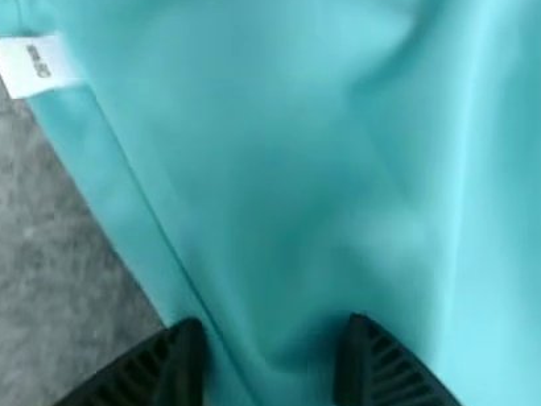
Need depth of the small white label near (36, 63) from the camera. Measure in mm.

139 millimeters

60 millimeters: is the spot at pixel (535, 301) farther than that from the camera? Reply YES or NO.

YES

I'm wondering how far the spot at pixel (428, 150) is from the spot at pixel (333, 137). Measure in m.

0.023 meters

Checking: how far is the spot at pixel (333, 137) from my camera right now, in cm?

14.4 centimeters

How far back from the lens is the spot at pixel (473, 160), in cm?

14.8 centimeters

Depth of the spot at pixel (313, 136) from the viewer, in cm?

14.3 centimeters

